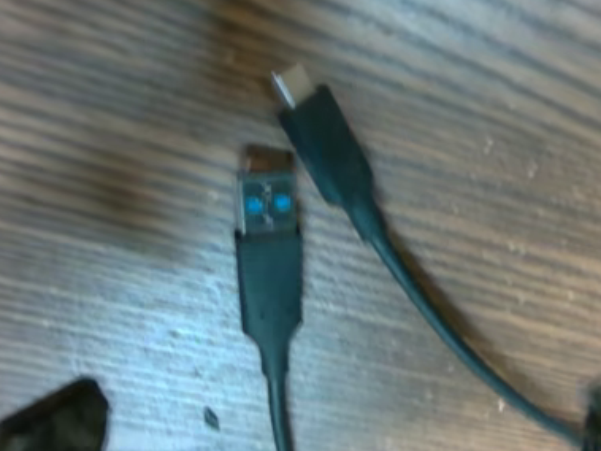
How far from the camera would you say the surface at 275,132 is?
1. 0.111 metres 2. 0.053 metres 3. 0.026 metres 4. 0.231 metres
1. 0.111 metres
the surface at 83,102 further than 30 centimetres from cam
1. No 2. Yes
1. No
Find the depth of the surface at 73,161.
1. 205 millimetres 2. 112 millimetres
2. 112 millimetres
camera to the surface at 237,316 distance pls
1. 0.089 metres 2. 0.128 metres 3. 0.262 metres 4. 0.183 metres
2. 0.128 metres
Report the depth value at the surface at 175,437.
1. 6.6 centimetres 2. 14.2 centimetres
2. 14.2 centimetres
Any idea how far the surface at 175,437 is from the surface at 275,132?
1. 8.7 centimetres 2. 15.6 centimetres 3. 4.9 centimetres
1. 8.7 centimetres
